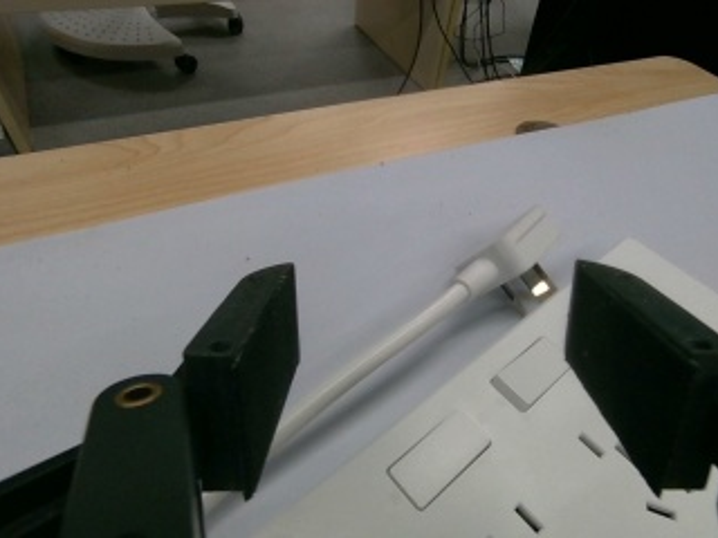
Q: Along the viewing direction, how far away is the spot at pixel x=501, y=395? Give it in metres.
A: 0.149m
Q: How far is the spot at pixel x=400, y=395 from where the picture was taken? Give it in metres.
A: 0.175m
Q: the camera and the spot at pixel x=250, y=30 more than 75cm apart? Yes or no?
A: Yes
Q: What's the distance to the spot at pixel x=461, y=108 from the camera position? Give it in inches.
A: 14.2in
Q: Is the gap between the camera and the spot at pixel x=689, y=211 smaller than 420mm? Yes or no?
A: Yes
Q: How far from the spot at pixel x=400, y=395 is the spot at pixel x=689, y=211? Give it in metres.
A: 0.209m
